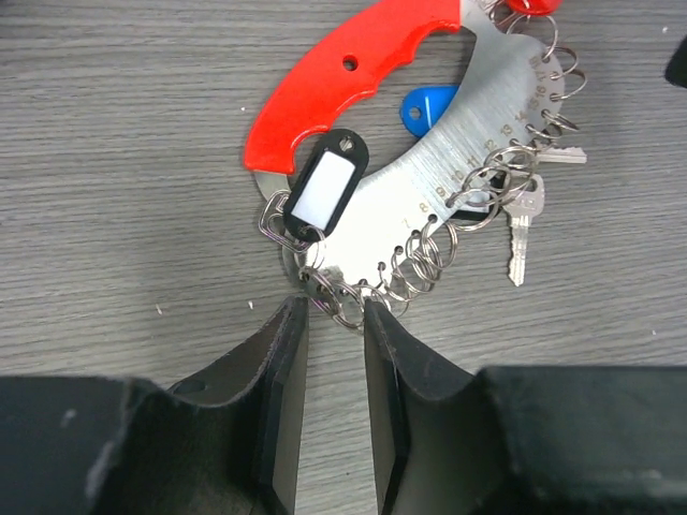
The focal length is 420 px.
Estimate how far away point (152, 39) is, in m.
0.159
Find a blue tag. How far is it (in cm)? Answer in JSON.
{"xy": [427, 105], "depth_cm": 18.2}
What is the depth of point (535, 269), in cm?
19.8
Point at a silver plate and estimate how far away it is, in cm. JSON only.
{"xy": [473, 140], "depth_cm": 17.9}
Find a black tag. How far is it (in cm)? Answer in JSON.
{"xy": [325, 194], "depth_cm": 16.6}
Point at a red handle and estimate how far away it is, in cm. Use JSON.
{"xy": [354, 75], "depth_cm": 16.8}
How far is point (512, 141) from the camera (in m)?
0.182
